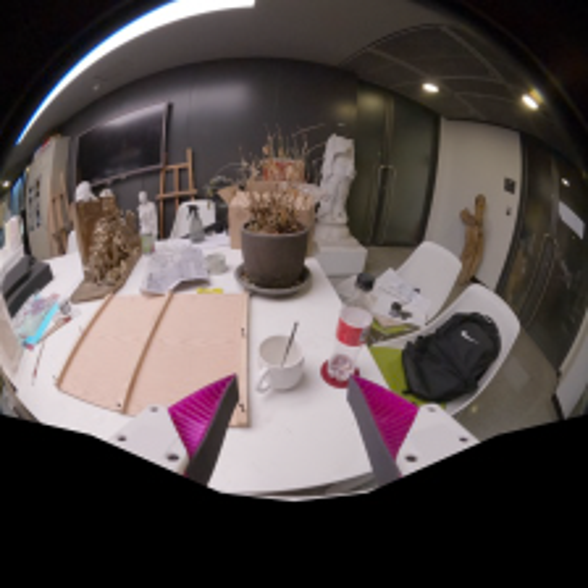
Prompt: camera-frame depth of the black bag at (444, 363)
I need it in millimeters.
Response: 724

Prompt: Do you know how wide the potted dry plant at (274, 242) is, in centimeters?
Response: 19.3

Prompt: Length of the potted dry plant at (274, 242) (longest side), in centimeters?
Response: 30.6

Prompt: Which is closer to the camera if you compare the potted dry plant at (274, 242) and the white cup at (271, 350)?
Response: white cup

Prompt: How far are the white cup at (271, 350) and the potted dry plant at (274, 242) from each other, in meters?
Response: 0.324

